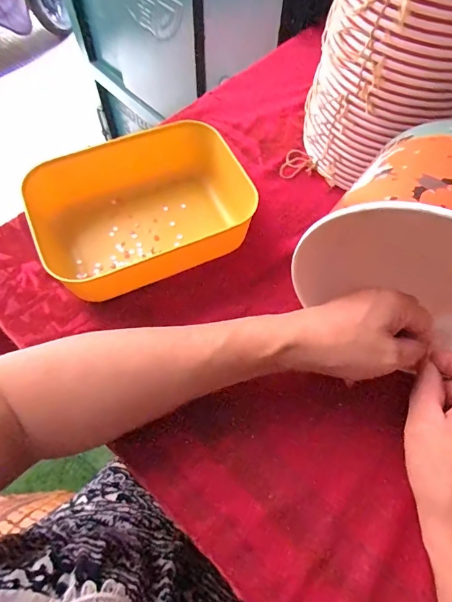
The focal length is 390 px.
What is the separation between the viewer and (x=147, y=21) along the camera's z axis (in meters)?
0.823

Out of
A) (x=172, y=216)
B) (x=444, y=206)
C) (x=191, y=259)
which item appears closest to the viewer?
(x=444, y=206)

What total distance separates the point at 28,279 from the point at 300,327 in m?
0.261

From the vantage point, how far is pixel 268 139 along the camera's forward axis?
0.468 meters

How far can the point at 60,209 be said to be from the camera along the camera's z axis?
39.0 cm

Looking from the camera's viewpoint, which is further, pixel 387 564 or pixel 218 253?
pixel 218 253

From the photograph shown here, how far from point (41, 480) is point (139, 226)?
0.932m

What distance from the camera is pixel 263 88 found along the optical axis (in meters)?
0.511

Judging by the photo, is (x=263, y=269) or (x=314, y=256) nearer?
(x=314, y=256)

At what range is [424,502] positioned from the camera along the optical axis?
253mm

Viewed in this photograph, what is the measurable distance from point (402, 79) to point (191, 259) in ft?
0.749

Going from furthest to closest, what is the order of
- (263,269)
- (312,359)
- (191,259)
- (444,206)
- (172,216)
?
(263,269)
(172,216)
(191,259)
(312,359)
(444,206)

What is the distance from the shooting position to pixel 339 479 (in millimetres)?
294

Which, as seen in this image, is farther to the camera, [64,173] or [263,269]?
[263,269]

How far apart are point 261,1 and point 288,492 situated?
2.230ft

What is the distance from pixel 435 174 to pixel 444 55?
0.134 metres

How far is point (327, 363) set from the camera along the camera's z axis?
26.7cm

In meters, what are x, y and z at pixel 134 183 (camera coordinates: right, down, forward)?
(-0.098, -0.126, 0.421)

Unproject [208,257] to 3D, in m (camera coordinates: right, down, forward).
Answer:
(-0.016, -0.041, 0.368)

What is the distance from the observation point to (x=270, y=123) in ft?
1.586

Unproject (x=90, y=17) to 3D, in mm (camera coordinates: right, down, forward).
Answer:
(-362, -756, 1049)

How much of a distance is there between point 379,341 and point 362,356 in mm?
16

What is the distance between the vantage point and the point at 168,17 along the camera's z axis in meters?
0.769
